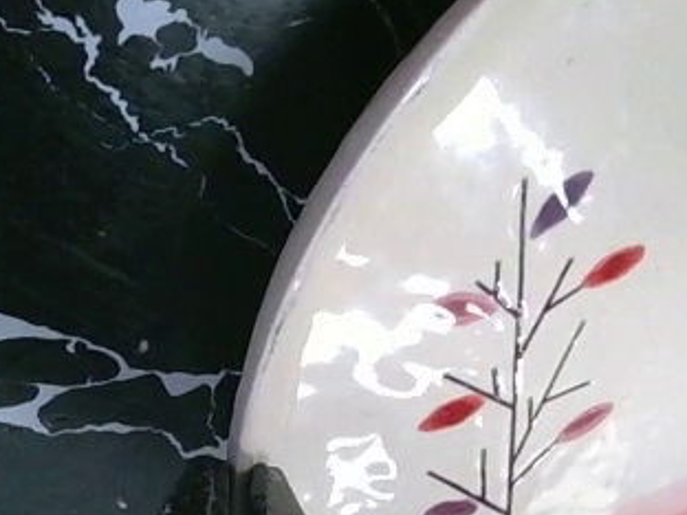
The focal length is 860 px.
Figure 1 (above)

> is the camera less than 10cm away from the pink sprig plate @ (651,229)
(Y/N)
N.
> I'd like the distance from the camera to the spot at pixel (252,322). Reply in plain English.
About 17.9cm.
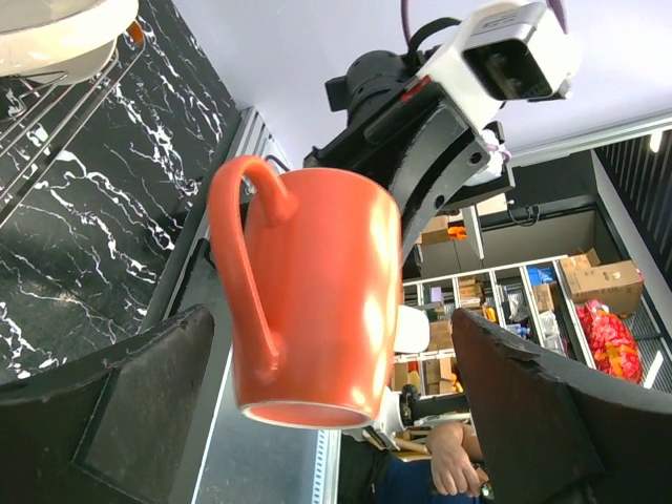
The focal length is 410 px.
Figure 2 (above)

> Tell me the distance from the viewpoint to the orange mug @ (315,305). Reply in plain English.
Approximately 15.9cm.
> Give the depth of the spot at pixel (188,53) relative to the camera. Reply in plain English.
Close to 68.2cm.
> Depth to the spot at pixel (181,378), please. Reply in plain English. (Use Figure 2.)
Somewhere near 11.6cm.
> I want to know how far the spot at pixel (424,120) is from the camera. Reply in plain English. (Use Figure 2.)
22.7cm or so.
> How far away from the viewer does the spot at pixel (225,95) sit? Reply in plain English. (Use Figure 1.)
Somewhere near 16.2cm.
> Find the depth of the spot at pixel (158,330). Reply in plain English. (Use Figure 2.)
Its depth is about 10.8cm.
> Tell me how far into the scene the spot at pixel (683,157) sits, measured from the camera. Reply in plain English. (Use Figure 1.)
Depth: 15.9cm.
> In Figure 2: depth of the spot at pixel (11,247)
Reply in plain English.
Roughly 36.2cm from the viewpoint.
